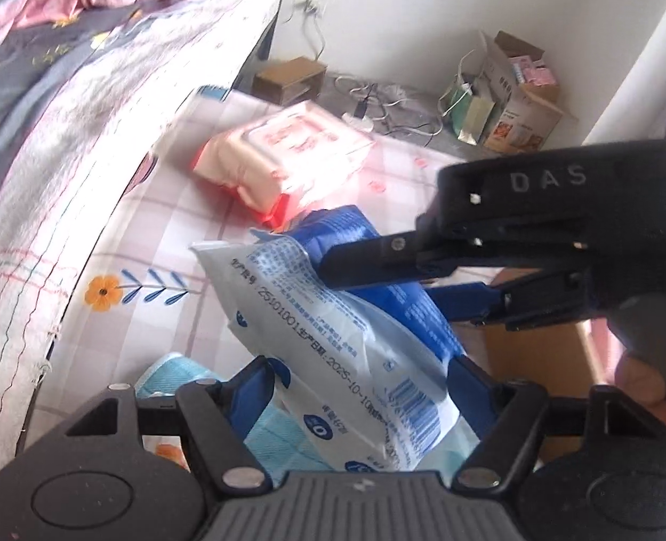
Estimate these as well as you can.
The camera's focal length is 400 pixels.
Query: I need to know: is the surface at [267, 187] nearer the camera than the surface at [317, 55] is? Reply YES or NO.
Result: YES
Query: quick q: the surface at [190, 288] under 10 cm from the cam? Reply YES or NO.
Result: NO
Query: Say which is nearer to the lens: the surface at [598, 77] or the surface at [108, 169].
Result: The surface at [108, 169], I think.
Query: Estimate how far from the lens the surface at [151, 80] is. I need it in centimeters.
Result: Somewhere near 43.7 cm.
